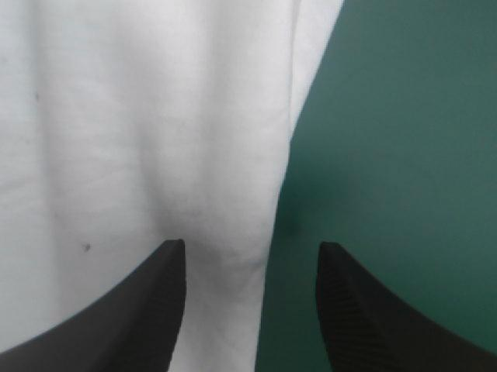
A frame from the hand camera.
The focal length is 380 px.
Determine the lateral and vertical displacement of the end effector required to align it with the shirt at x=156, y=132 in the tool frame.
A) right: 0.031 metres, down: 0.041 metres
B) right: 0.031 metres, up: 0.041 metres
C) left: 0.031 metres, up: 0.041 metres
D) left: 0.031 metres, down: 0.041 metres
C)
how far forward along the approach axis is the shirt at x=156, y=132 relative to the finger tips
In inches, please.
0.6 inches.
